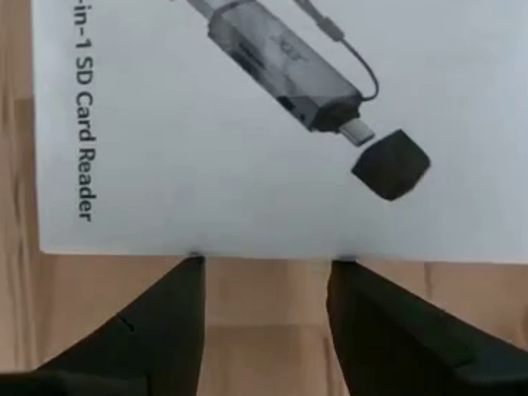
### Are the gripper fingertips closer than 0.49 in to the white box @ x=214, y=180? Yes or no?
no

